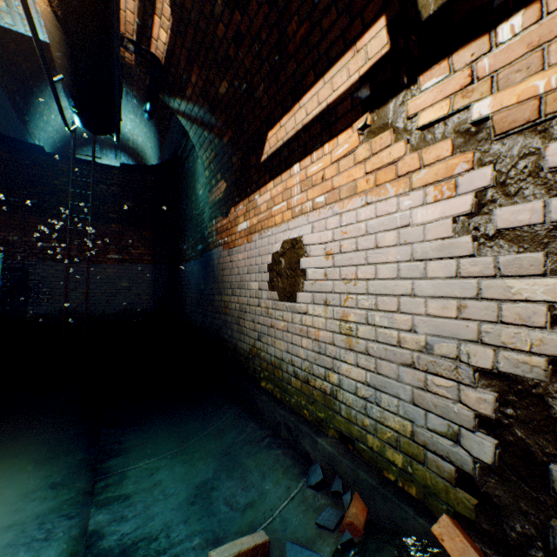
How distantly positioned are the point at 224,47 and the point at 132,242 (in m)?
6.40

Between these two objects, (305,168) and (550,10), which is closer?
(550,10)

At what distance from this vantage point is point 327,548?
1.46 m

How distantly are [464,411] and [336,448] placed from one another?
3.05 ft

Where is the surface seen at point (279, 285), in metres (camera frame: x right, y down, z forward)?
(0.01, 0.07, 2.55)

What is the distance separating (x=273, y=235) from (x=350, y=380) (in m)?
1.55

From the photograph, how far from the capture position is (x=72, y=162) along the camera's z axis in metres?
6.98

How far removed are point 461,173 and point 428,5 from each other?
846mm

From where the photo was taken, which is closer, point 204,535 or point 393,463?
point 393,463

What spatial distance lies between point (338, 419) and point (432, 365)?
0.85 m

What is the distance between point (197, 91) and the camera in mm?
3412

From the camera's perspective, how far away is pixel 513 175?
1.08 metres

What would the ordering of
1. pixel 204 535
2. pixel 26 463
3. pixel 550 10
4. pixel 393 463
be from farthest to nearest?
pixel 26 463 → pixel 204 535 → pixel 393 463 → pixel 550 10

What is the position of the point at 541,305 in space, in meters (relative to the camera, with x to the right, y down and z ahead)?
(0.94, 0.10, 1.00)

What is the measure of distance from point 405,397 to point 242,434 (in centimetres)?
166

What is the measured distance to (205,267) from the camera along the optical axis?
16.6 feet

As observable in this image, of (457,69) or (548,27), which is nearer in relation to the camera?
(548,27)

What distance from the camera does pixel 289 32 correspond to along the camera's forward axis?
210 cm

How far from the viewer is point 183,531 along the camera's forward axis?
180 centimetres

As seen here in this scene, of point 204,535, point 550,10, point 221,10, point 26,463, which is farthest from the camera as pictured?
point 26,463

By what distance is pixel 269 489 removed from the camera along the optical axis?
1.92m

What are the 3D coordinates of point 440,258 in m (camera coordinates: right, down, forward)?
(0.77, -0.10, 1.32)

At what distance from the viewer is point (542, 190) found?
3.30 ft
